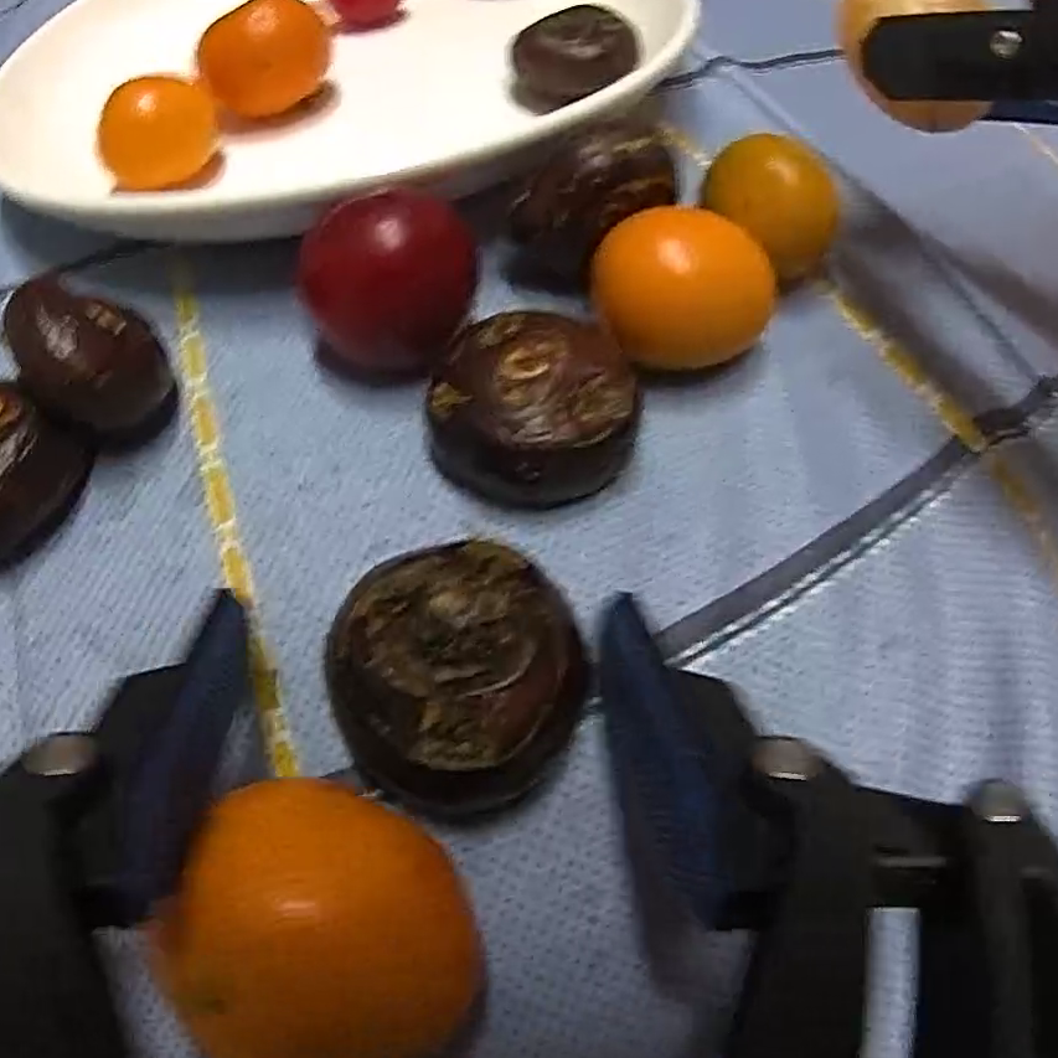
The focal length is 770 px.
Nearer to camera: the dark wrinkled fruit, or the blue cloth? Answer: The dark wrinkled fruit
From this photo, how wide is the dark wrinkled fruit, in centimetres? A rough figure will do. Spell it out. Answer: Four centimetres
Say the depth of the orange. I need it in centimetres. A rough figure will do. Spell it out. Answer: Seven centimetres
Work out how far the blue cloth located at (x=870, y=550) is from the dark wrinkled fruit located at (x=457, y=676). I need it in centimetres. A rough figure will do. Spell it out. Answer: Nine centimetres
